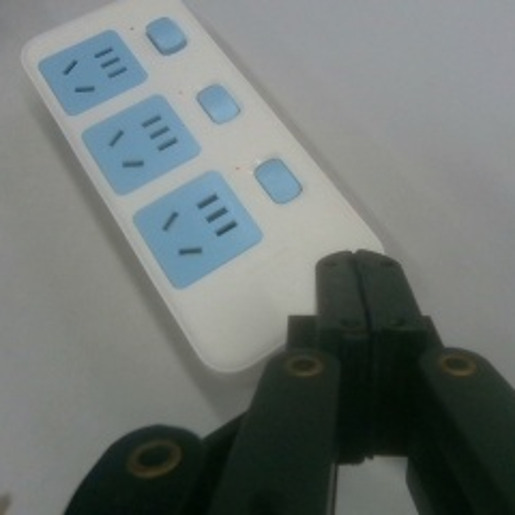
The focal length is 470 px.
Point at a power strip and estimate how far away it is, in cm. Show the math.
Position in the image: (232, 213)
Opposite edges: (116, 218), (276, 117)
Span in pixels = √((276 − 116)² + (218 − 117)²) = 189 px
Physical span ≈ 6.9 cm
Depth = focal length × physical span ÷ span in pixels = 470 × 6.9 ÷ 189 = 17.2 cm
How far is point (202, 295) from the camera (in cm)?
15.0
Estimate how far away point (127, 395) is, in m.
0.166
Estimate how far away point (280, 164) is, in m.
0.168
